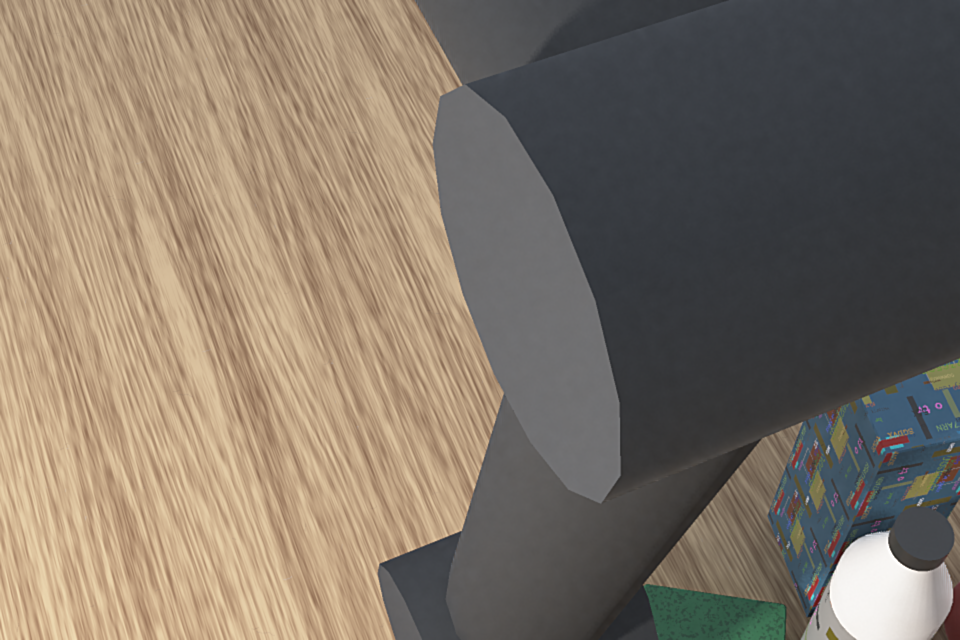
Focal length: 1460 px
Does the bottle at pixel (890, 583) lie beyond 16in of the camera? Answer yes or no.
Answer: Yes.
Estimate, in the real 3D scene, the distance from the point at (885, 504) to the point at (814, 588). (in inches)
Answer: Estimated: 4.5in.
How far does the camera sit from the point at (733, 628)? (in inches)
Answer: It's roughly 34.5in from the lens.
In terms of distance to the camera, which is greater: the point at (134, 13) or the point at (885, 504)?
Answer: The point at (134, 13), it's more distant.
Next, the distance between the bottle at pixel (890, 583) and the point at (733, 628). (in inches)
Answer: It comes to 5.9in.
